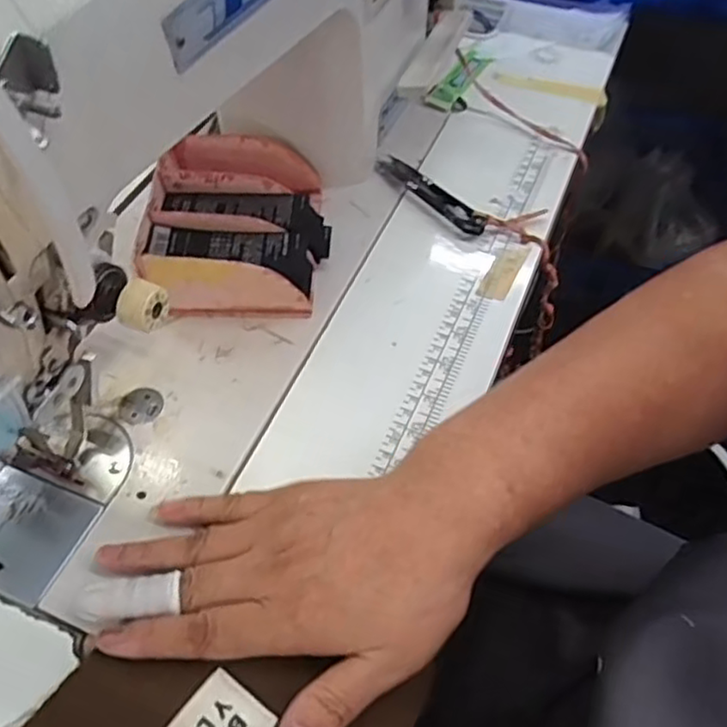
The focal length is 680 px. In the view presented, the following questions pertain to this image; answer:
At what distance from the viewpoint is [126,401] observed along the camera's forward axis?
0.388 meters

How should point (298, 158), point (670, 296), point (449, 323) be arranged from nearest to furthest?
point (670, 296), point (449, 323), point (298, 158)

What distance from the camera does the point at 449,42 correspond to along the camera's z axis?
51.6 cm

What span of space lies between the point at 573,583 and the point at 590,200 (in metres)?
0.744

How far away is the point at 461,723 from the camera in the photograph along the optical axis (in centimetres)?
49.4

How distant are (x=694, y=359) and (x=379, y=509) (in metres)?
0.167

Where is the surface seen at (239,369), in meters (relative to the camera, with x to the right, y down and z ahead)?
(-0.074, 0.004, 0.403)

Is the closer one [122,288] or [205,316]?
[122,288]

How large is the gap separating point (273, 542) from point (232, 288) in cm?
16.5

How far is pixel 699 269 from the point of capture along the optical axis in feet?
1.152

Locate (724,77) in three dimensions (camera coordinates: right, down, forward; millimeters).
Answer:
(421, -333, 792)

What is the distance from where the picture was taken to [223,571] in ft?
1.008

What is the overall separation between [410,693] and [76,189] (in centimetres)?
24.5

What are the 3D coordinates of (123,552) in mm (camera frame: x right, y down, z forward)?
(-116, 91, 328)

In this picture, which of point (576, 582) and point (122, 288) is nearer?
point (122, 288)

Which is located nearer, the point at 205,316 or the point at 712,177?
the point at 205,316

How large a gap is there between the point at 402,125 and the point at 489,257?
0.148 metres

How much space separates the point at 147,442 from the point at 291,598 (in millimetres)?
133

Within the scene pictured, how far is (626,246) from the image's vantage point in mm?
1036

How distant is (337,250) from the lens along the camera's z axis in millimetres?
461

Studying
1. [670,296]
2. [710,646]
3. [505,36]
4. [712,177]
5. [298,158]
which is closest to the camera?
[710,646]

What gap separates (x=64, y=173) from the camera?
246 mm

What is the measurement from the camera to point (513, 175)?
0.508 meters
